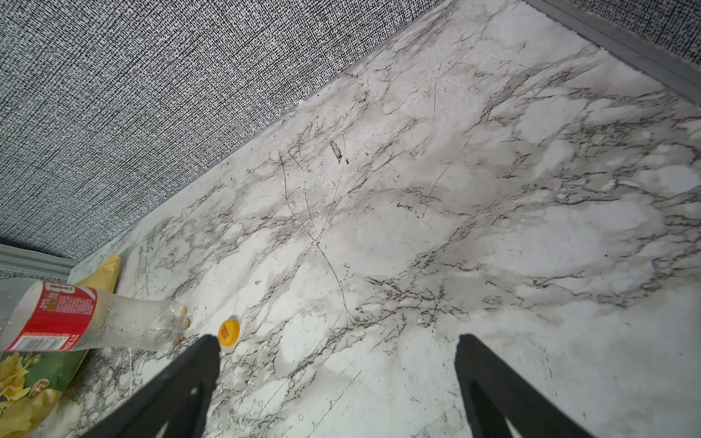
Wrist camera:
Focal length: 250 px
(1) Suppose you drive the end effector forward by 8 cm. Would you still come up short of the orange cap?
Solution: yes
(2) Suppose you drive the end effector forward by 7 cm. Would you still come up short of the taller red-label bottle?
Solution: yes
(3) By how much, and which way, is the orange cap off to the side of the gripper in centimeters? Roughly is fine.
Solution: 14 to the left
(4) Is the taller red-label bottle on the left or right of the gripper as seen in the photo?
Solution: left
